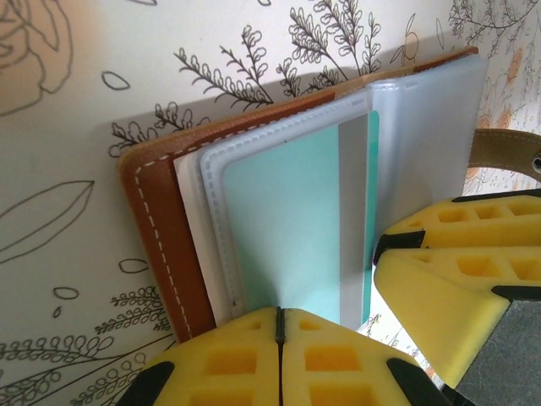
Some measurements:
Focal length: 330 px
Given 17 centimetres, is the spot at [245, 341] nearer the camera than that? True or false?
true
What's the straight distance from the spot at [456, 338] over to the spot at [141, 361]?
Close to 8.4 centimetres.
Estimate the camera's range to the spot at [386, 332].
The spot at [386, 332] sits about 18.1 centimetres away.
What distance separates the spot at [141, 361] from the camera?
The depth is 7.8 centimetres.
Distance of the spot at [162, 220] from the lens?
Somewhere near 6.4 centimetres.
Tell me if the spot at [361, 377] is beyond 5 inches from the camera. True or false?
false
